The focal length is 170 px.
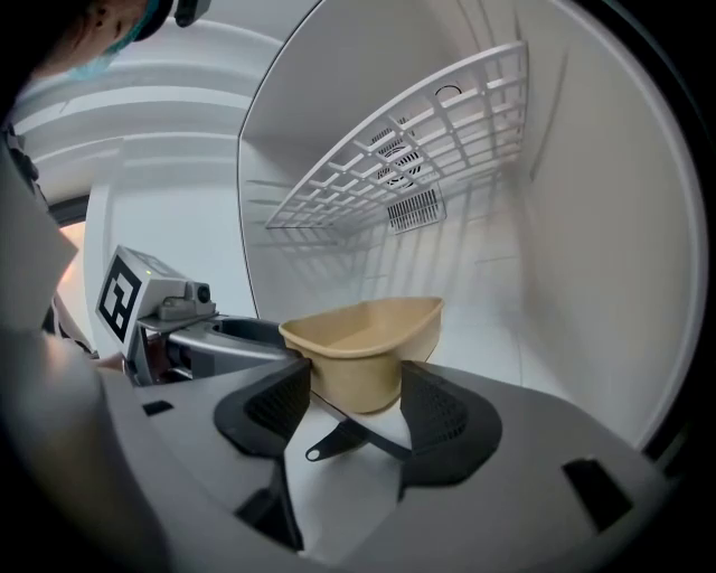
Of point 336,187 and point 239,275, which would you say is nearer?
point 336,187

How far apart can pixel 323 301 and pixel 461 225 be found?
0.276m

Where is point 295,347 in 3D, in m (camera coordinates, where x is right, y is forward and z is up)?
(-0.042, 0.103, -0.043)

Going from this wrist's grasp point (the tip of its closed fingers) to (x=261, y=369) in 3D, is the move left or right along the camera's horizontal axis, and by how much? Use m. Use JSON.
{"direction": "left", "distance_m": 0.039}

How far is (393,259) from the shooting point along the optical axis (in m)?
0.306

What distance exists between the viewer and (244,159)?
237mm

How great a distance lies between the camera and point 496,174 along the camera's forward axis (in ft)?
0.545

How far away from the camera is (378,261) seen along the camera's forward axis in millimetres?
329

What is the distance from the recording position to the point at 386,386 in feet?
0.283

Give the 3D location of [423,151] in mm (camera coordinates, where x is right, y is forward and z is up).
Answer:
(64, 139, 131)

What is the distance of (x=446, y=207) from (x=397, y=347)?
0.753 ft

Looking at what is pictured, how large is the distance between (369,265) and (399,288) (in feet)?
0.264

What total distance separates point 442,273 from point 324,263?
0.225 metres

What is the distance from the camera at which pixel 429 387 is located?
6.4 cm

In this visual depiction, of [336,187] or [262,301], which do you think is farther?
[262,301]

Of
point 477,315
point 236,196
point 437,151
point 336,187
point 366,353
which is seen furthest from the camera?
point 236,196

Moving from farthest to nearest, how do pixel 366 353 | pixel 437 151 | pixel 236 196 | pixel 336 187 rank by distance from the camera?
1. pixel 236 196
2. pixel 336 187
3. pixel 437 151
4. pixel 366 353

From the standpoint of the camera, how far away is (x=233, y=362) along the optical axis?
3.36 inches

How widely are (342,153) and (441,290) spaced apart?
357 mm

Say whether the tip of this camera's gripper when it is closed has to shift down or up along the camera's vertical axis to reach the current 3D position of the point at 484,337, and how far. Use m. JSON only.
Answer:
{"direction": "down", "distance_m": 0.029}

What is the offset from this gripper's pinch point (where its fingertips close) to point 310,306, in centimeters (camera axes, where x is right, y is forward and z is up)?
(-8.7, 20.7, 0.8)

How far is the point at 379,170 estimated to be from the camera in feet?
0.554

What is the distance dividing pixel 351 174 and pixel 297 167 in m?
0.226

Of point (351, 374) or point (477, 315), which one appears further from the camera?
point (477, 315)

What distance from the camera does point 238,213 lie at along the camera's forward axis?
0.817ft

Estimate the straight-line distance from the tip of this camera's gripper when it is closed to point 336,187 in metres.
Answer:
0.193

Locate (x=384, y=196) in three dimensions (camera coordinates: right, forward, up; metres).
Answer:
(0.038, 0.245, 0.134)
